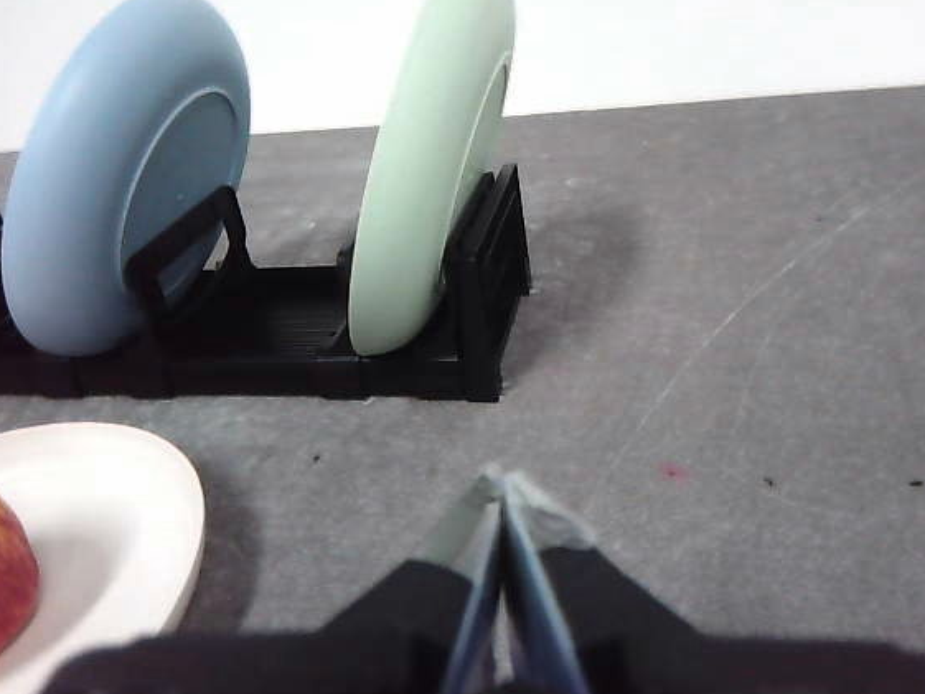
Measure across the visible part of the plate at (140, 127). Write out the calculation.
True span ≈ 17.8 cm
Opposite edges: (15, 322), (223, 20)
Apparent span = √((223 − 15)² + (322 − 20)²) = 367 px
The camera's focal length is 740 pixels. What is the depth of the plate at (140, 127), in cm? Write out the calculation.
Distance from the camera = focal length × true span / apparent span = 740 × 17.8 / 367 = 35.9 cm
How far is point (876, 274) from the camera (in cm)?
41.5
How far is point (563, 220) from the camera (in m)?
0.533
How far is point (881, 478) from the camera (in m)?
0.289
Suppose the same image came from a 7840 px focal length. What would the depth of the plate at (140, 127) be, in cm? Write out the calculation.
Distance from the camera = focal length × true span / apparent span = 7840 × 17.8 / 367 = 380.3 cm
